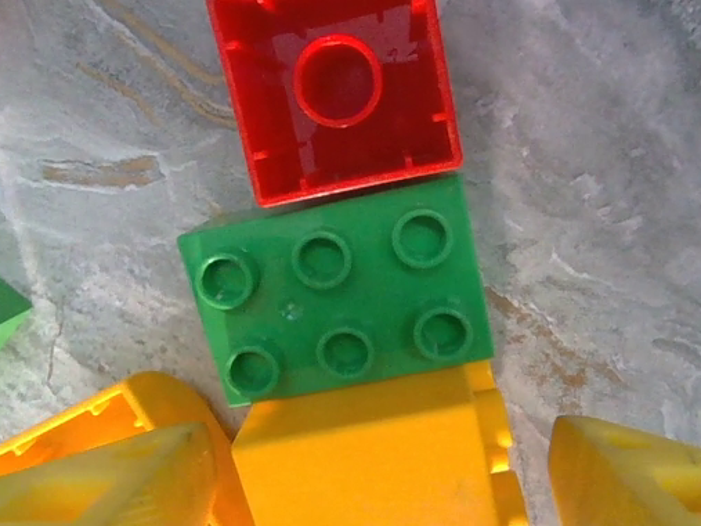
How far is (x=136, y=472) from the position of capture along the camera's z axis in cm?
7.5

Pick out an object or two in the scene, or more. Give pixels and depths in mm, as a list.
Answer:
- yellow-orange brick [368, 469]: 83 mm
- green brick [340, 289]: 89 mm

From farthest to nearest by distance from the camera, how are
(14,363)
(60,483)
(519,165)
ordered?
(14,363)
(519,165)
(60,483)

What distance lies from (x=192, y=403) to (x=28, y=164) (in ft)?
0.192

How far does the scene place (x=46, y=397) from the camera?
0.123m

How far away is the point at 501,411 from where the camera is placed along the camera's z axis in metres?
0.085

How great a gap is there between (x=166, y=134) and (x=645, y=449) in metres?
0.098

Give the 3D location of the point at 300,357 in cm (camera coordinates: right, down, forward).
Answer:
(-0.8, 1.6, 9.2)

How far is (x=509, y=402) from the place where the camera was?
0.113 meters

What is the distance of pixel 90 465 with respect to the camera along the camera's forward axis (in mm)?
77

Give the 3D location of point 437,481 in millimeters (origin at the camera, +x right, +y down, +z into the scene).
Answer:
(13, 33, 83)

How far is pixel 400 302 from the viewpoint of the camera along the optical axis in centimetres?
8.8

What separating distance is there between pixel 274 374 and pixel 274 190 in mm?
30

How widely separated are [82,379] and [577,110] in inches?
4.57

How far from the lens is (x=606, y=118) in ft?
0.317

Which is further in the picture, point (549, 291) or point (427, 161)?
point (549, 291)

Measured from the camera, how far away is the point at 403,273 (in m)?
0.087

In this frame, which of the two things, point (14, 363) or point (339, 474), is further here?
point (14, 363)
